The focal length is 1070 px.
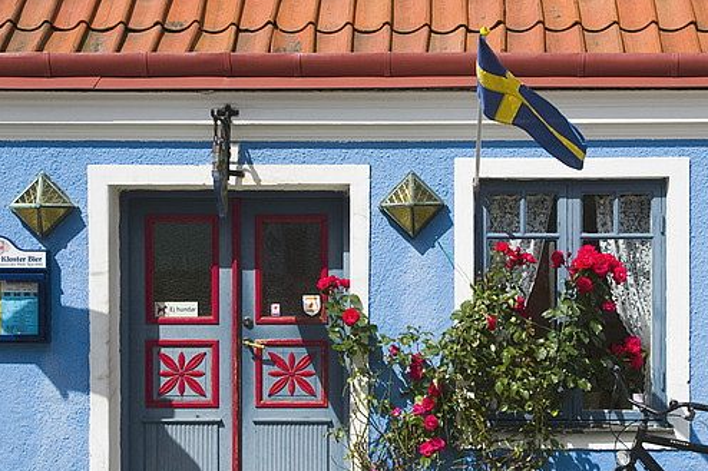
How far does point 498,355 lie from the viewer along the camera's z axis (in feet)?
18.7

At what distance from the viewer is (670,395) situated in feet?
19.3

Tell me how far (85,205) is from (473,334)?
2.31 meters

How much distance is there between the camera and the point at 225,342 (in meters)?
6.32

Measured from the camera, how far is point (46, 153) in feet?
20.2

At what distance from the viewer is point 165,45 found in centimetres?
625

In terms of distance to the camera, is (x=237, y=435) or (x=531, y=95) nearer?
(x=531, y=95)

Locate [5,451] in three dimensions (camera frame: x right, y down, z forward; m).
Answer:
(-1.97, 1.23, 6.09)

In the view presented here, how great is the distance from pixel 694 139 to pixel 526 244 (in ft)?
3.61

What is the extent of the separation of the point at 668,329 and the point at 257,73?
8.90 feet

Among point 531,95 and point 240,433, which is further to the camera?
point 240,433

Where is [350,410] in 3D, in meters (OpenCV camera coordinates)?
(-0.02, 0.99, 6.02)

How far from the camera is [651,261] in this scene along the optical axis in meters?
6.00

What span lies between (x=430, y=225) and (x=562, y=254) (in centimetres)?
76

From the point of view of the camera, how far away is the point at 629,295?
602cm

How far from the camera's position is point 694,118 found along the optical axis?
588cm

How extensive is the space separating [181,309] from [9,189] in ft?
3.86

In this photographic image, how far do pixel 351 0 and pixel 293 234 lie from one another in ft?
4.78

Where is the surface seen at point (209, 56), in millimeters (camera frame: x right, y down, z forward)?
(-791, -985, 6008)

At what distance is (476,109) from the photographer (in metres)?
5.99
